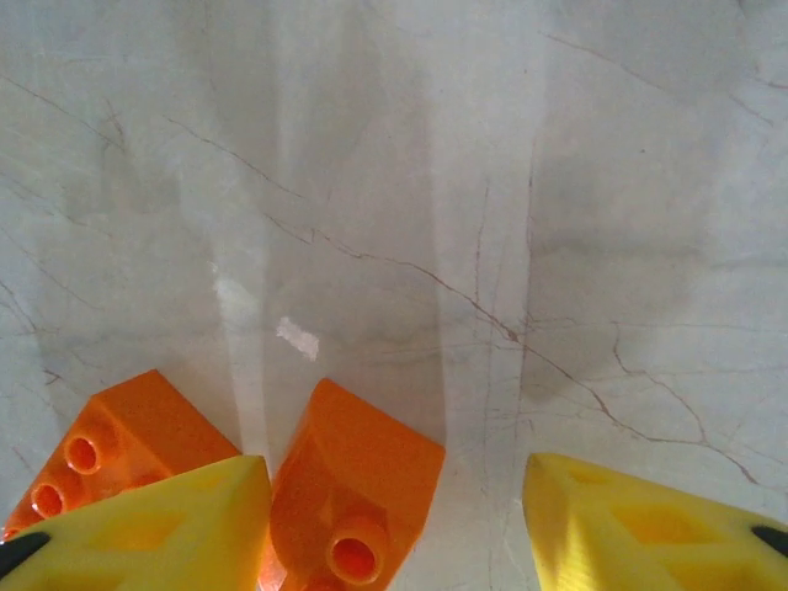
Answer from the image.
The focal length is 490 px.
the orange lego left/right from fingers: 0.7 cm left
